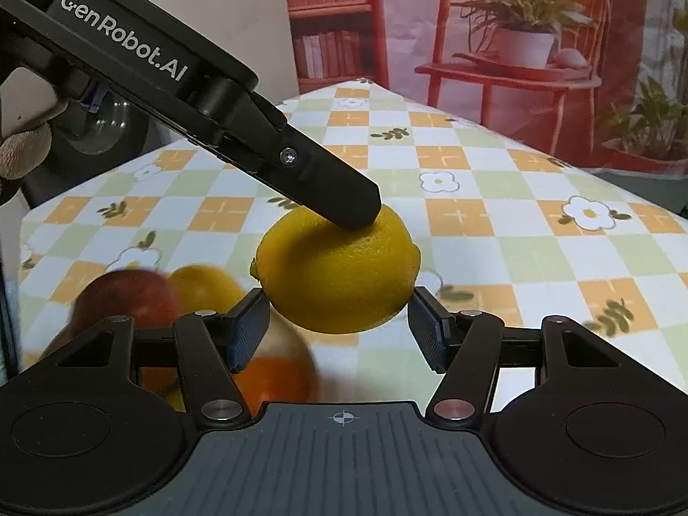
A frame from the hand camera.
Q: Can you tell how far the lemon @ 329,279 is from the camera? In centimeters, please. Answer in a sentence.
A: The distance between the lens and the lemon @ 329,279 is 11.8cm.
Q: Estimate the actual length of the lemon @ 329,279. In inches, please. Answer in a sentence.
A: The length of the lemon @ 329,279 is about 2.3in.
